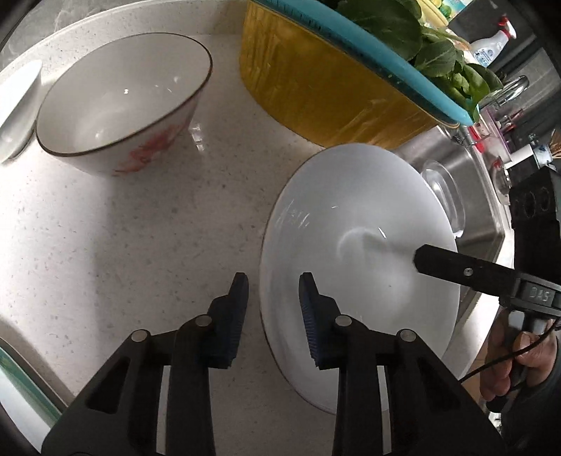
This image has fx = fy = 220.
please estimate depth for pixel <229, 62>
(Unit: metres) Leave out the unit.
0.215

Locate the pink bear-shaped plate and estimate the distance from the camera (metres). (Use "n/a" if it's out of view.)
n/a

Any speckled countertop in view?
yep

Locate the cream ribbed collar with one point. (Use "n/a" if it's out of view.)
n/a

